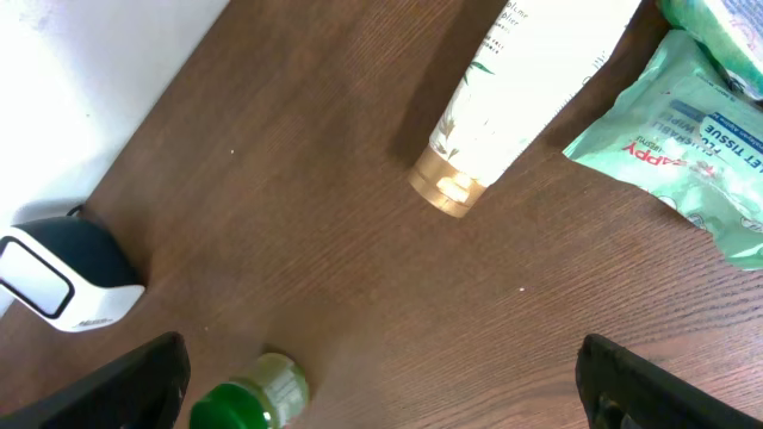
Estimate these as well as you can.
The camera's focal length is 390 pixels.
Q1. At what distance from the camera does the tube near (552, 37) appear (mm)? Tell me briefly.
A1. Looking through the camera, the tube near (552, 37) is about 208 millimetres away.

Q2. Operator check: the green-lidded jar near (260, 399) left or right of TCP? Tell me briefly.
A2. Measured against the claw, the green-lidded jar near (260, 399) lies left.

Q3. Estimate the straight-line distance from the gripper tips to the packet near (674, 142). Give it in mm. Tell me briefly.
A3. Distance from the claw tips to the packet near (674, 142) is estimated at 193 millimetres.

